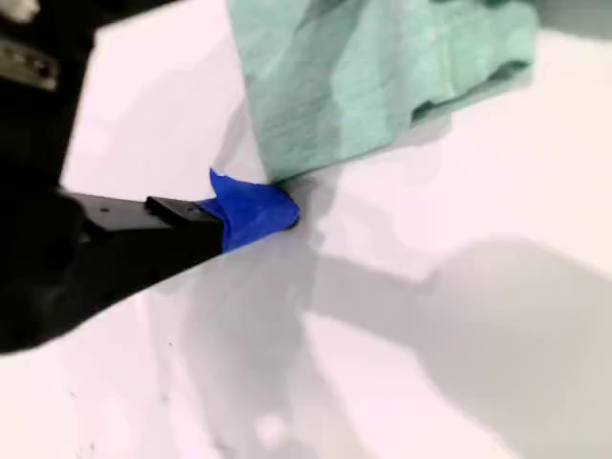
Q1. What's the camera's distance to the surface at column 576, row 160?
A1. 3.4 inches

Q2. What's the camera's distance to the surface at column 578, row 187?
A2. 3.3 inches

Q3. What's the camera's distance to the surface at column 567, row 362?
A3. 3.3 inches

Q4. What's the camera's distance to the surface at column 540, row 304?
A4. 3.4 inches

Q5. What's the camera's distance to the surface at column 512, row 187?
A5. 3.7 inches

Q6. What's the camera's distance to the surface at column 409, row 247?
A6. 4.2 inches

